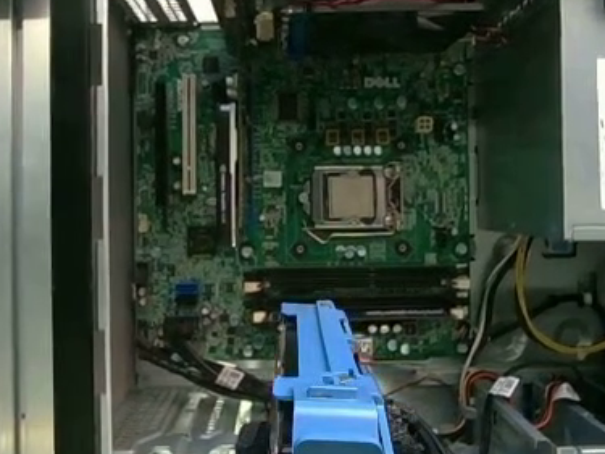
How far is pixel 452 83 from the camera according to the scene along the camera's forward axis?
0.469 metres

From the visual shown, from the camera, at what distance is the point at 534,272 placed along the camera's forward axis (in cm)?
48.3

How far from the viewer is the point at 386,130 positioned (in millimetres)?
461

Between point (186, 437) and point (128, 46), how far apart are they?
10.56 inches

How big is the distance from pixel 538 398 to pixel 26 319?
15.07 inches

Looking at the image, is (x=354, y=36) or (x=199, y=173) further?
(x=199, y=173)

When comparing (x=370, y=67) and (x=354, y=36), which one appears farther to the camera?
(x=370, y=67)

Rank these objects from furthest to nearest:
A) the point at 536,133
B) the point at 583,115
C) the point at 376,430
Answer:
the point at 536,133 > the point at 583,115 > the point at 376,430

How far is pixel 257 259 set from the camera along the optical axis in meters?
0.466

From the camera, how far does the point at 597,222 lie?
0.331 meters

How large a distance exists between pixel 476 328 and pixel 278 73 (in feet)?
0.772

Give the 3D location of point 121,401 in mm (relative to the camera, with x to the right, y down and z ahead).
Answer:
(-122, 117, 432)

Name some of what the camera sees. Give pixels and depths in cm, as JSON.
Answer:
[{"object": "processor socket", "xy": [350, 194], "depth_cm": 46.2}]

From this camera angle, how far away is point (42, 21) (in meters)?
0.474

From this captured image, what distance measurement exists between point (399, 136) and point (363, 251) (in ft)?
0.287

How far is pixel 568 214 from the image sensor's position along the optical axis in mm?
331

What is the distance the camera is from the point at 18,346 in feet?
1.583

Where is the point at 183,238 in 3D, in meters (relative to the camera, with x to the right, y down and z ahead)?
(-0.087, 0.008, 0.464)
